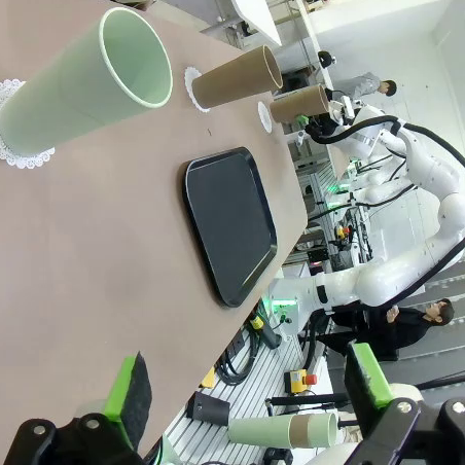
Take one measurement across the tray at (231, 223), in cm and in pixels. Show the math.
True size: about 26.4 cm
Opposite edges: (211, 157), (252, 289)
Apparent size = sqrt((252 - 211)^2 + (289 - 157)^2) = 138 px
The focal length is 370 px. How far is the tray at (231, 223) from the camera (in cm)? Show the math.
Distance from the camera = focal length * true size / apparent size = 370 * 26.4 / 138 = 70.8 cm
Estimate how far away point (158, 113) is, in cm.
55.9
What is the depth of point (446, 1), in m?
3.082
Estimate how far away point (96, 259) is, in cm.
38.9
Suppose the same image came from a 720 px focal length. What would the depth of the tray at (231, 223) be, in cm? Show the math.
Distance from the camera = focal length * true size / apparent size = 720 * 26.4 / 138 = 137.7 cm
